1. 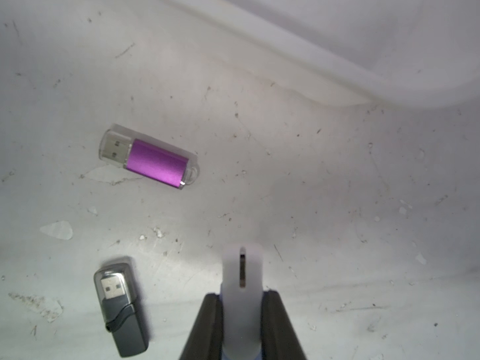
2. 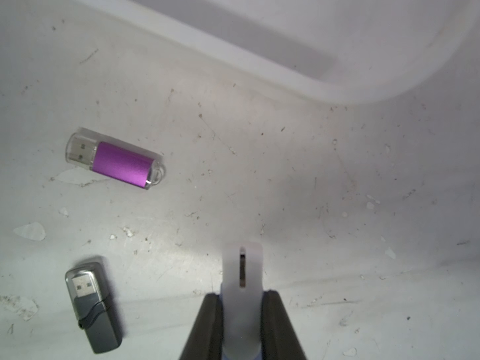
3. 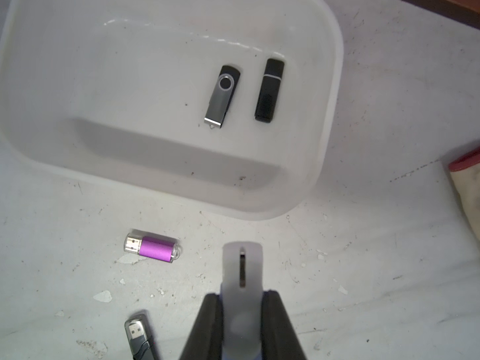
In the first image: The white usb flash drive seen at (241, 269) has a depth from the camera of 8.8 centimeters.
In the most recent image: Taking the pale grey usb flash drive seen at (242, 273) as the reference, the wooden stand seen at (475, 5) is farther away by 11.9 centimeters.
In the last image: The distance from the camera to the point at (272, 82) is 21.2 centimeters.
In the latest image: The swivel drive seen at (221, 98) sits 21.3 centimeters from the camera.
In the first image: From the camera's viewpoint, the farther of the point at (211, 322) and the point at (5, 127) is the point at (5, 127).
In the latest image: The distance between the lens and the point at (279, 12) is 18.0 centimeters.
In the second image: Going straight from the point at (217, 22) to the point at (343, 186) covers 12.2 centimeters.
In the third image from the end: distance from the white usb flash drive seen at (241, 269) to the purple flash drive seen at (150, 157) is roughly 7.6 centimeters
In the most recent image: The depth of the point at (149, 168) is 22.0 centimeters.
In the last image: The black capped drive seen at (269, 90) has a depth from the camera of 21.2 centimeters.
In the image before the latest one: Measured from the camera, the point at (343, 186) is 14.7 centimeters away.
